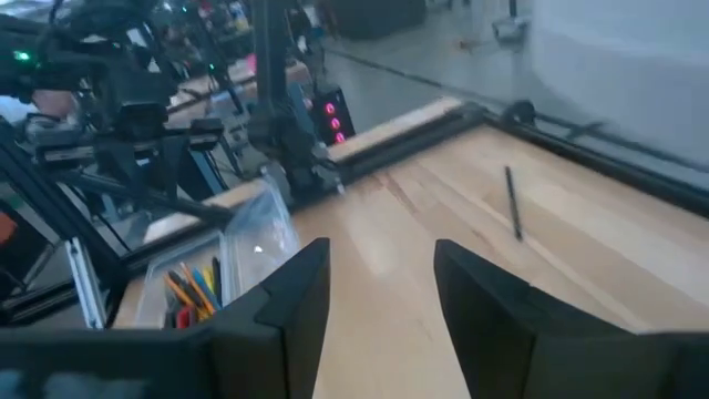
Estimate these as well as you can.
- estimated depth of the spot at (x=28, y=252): 2731 mm
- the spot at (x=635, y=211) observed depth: 414 mm
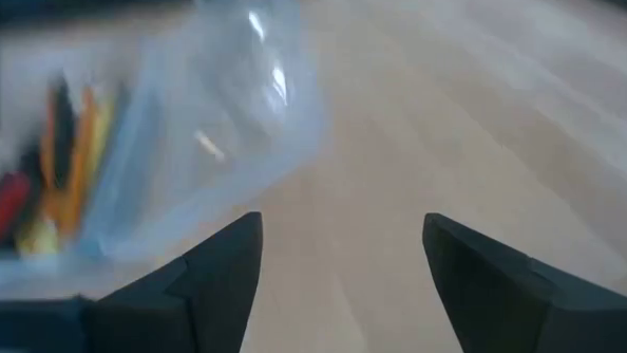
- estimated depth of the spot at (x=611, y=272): 173 mm
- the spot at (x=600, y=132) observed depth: 241 mm
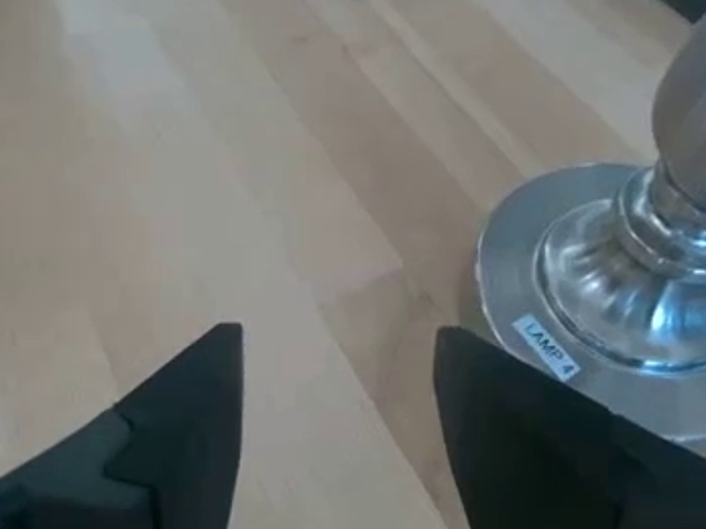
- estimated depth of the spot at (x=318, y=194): 333 mm
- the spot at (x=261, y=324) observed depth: 292 mm
